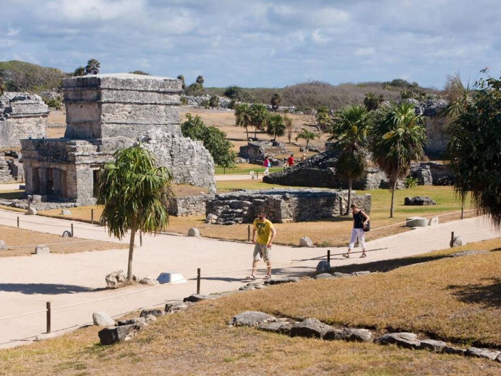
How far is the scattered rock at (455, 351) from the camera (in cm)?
1016.4
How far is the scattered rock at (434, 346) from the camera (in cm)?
1037.5
